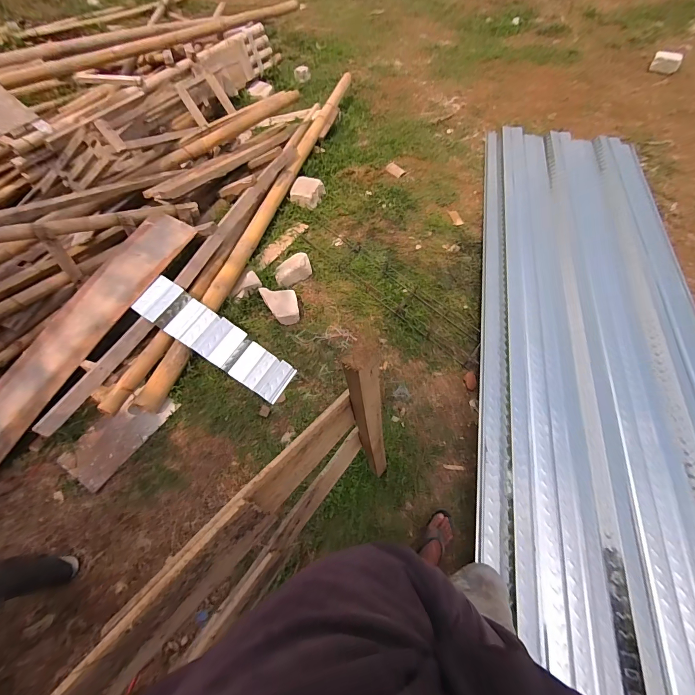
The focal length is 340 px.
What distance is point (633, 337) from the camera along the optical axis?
152.7cm

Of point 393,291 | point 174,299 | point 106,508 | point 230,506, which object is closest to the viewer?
point 230,506

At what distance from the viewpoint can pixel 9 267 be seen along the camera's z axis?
1787mm

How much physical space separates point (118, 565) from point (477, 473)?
1.32 meters

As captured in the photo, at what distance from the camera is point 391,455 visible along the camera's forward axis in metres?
1.38

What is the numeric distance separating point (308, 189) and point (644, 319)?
1.84m

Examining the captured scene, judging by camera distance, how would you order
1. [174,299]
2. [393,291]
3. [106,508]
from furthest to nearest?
[393,291], [174,299], [106,508]

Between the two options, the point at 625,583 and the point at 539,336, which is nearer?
the point at 625,583

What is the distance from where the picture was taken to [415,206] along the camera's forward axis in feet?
6.77

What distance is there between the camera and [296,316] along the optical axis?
5.400ft

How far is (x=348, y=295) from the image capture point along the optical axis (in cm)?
177.9

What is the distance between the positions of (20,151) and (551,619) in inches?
122.09

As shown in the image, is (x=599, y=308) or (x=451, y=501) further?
(x=599, y=308)

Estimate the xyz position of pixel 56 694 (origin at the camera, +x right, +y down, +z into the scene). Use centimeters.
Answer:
(-43.2, 51.5, 50.4)

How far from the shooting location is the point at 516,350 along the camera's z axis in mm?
1467

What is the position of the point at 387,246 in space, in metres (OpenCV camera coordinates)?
(0.226, -0.568, 1.912)

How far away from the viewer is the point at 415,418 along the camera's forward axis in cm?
145.5

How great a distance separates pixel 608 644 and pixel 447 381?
945mm

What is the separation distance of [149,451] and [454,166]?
240.1 cm

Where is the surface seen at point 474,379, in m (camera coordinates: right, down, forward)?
(0.564, 0.141, 1.510)

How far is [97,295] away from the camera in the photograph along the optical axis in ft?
5.04

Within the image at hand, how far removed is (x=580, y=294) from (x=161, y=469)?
2022 millimetres

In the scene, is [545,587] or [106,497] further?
[106,497]
